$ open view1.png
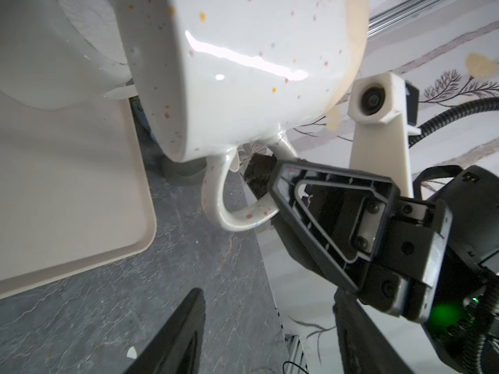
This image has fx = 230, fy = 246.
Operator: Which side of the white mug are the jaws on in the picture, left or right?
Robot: right
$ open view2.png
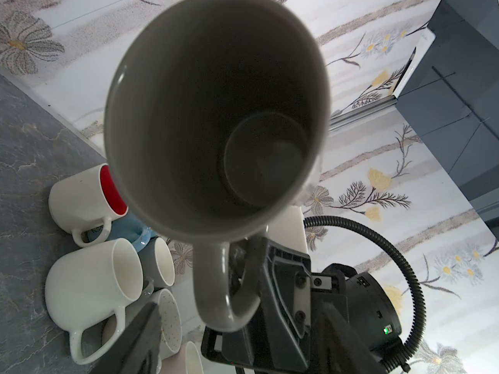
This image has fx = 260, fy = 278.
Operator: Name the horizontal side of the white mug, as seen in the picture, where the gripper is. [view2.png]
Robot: right
